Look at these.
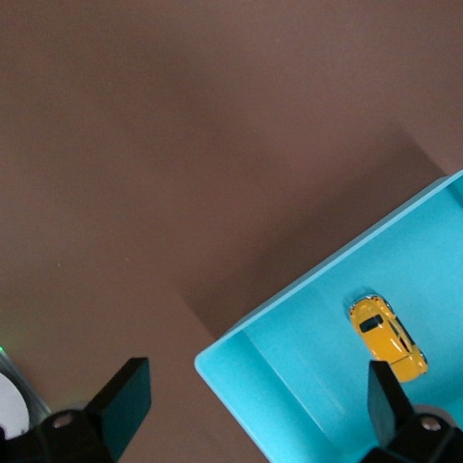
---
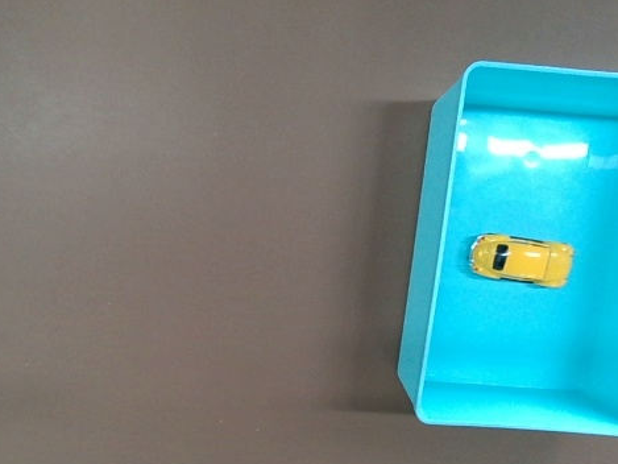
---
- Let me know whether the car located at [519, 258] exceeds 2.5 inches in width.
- No
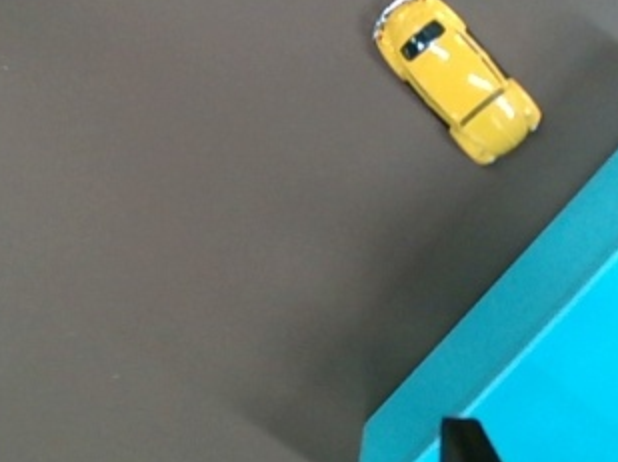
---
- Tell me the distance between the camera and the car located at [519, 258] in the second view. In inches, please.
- Roughly 20.3 inches.
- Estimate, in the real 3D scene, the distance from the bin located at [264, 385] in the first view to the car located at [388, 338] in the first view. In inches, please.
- My estimate is 6.1 inches.
